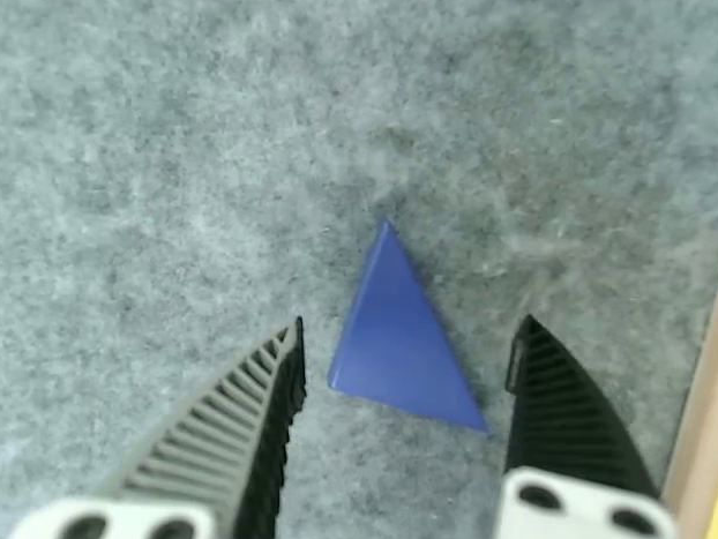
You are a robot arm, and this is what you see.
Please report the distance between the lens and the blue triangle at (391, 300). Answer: approximately 14.0 cm
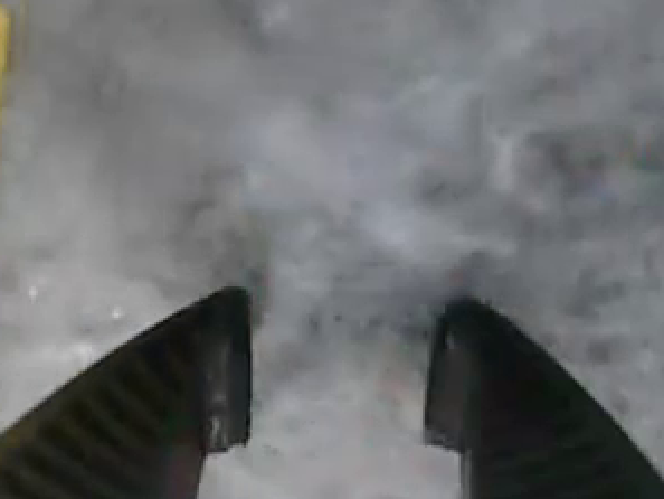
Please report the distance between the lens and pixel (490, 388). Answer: approximately 10.6 cm
